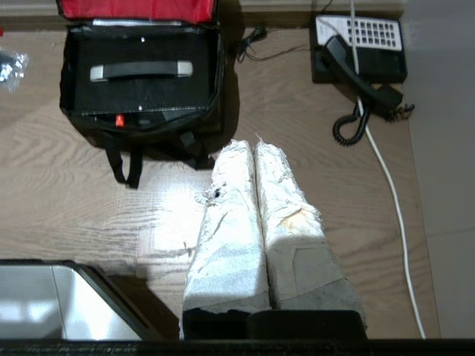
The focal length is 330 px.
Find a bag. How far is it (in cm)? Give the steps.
Location: (143, 68)
Endpoints: (60, 88), (222, 80)
Span in the image = √((222 − 60)² + (88 − 80)²) = 162 px
Real span ≈ 31.1 cm
Depth = focal length × real span / span in the image = 330 × 31.1 / 162 = 63.4 cm
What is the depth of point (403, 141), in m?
0.75
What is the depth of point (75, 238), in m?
0.71
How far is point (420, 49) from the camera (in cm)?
71.3
